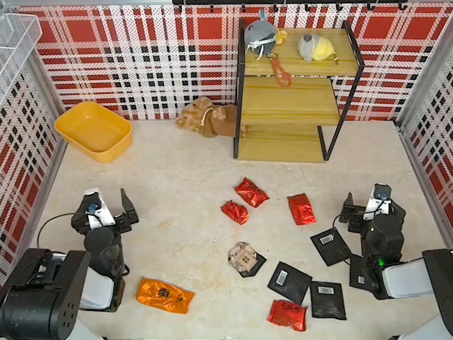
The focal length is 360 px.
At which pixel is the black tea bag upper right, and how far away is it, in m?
(330, 244), 0.948 m
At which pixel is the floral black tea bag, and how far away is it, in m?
(244, 258), 0.919 m
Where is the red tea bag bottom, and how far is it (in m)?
(291, 314), 0.803 m
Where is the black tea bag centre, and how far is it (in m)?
(292, 283), 0.885 m
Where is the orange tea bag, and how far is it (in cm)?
(169, 296), 85.3 cm
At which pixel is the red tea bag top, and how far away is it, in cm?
(248, 191), 103.2 cm
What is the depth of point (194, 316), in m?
0.845
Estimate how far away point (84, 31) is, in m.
1.014
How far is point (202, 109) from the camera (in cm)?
115.0
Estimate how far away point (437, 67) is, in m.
1.061
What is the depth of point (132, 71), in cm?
114.3
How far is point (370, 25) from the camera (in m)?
1.010
